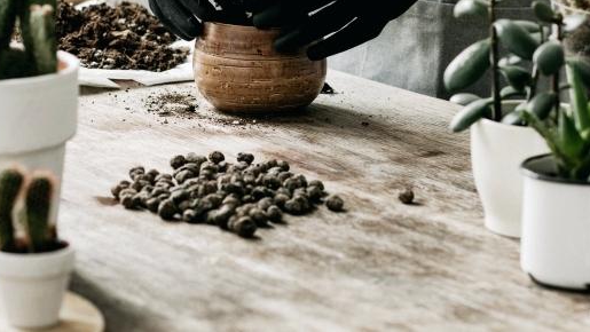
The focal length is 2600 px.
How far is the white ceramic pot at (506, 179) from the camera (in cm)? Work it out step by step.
Edge pixels: (510, 124), (510, 238)
Actual size ≈ 9.1 cm
Size in pixels = 238 - 124 = 114 px
Depth = focal length * actual size / size in pixels = 2600 * 9.1 / 114 = 207.5 cm
